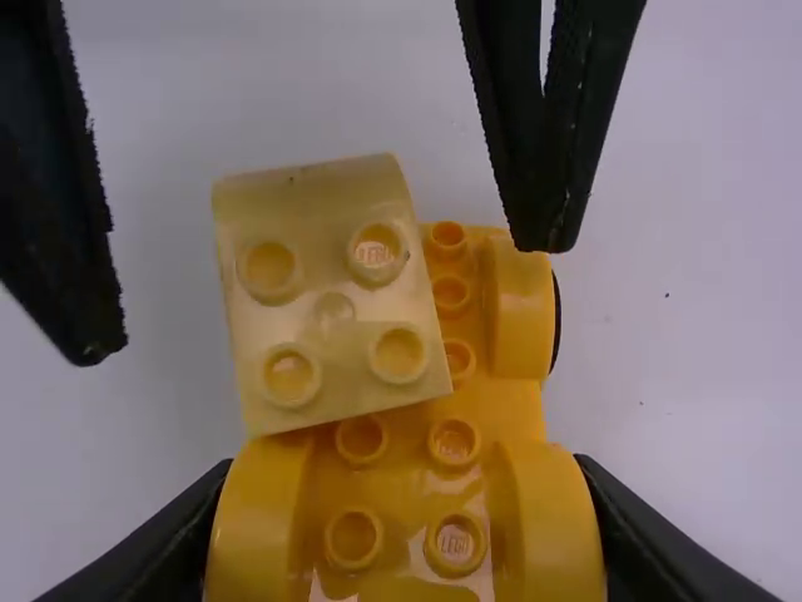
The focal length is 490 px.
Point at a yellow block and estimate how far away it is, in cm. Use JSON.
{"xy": [332, 319], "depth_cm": 7.6}
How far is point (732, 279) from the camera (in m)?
0.14
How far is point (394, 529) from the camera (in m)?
0.08
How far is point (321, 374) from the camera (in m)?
0.07
